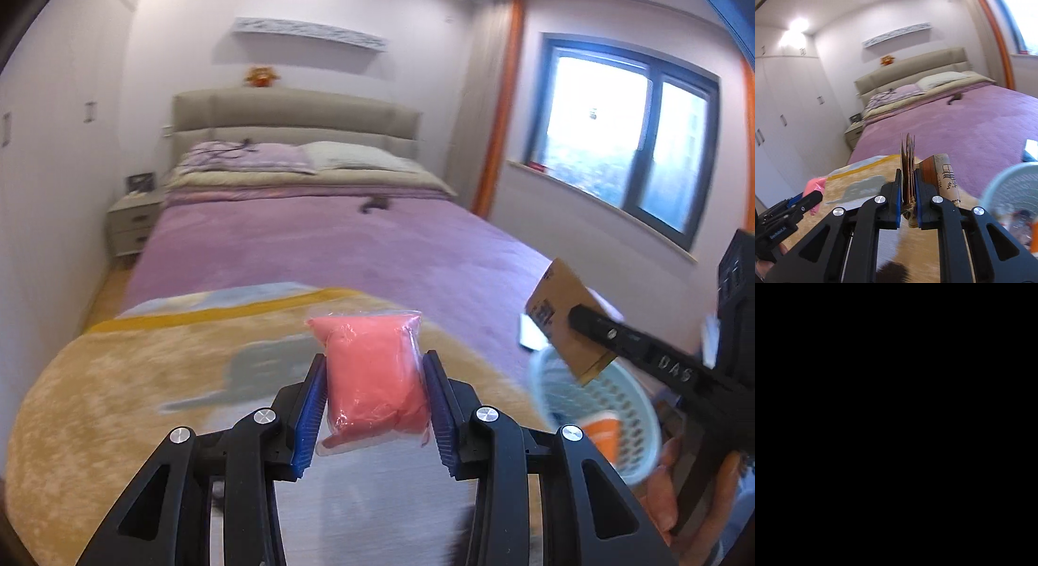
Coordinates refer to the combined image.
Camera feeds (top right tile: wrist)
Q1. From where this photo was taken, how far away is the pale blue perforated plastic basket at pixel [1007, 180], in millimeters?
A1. 205 millimeters

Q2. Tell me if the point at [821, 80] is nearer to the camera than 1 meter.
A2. no

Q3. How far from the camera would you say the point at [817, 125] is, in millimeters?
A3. 1565 millimeters

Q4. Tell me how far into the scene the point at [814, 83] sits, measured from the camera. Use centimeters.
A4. 164.9 centimeters

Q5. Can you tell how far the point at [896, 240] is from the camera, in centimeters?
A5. 18.4 centimeters

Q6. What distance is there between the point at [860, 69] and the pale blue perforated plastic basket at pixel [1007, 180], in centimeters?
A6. 237.0 centimeters

